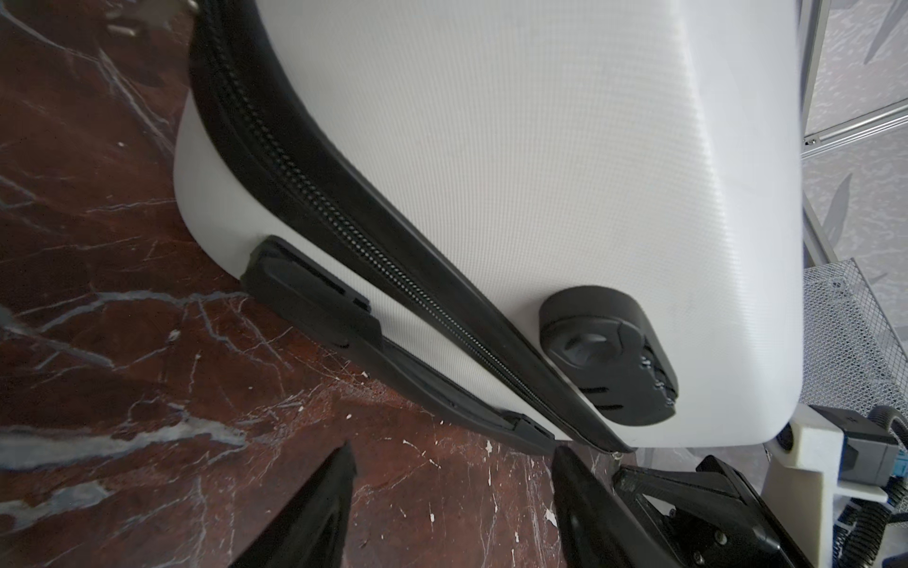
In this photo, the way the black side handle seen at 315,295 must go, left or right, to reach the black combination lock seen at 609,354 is right.
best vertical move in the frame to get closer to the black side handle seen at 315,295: up
